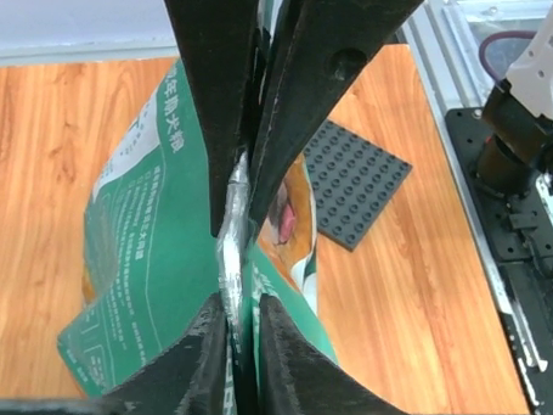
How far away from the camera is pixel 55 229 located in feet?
1.750

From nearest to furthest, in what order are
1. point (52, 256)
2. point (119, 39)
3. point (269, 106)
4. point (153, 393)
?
point (153, 393) < point (269, 106) < point (52, 256) < point (119, 39)

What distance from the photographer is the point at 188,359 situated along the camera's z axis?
9.4 cm

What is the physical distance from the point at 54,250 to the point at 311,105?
463 millimetres

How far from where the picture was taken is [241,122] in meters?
0.133

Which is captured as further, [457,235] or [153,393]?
[457,235]

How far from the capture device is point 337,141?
0.603 m

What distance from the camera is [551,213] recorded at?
57.7 centimetres

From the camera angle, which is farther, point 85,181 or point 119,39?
point 119,39

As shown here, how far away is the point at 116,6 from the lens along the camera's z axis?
0.702 metres

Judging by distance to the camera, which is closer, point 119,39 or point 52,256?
point 52,256

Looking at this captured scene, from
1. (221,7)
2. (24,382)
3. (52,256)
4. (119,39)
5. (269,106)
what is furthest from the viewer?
(119,39)

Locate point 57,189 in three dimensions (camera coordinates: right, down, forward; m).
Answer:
(-0.238, -0.020, 0.559)

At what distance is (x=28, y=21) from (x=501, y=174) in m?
0.620

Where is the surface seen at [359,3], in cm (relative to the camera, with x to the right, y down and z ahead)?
(1.5, -3.6, 9.8)

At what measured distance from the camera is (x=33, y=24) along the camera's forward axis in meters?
0.703

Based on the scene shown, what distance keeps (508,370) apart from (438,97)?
0.335m

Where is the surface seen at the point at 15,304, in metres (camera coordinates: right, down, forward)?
(-0.252, 0.093, 0.487)

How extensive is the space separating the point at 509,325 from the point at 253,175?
1.467ft

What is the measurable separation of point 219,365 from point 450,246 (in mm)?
487

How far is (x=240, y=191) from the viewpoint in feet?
0.474

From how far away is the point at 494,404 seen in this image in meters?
0.469

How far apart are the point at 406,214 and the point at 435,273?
7.1cm
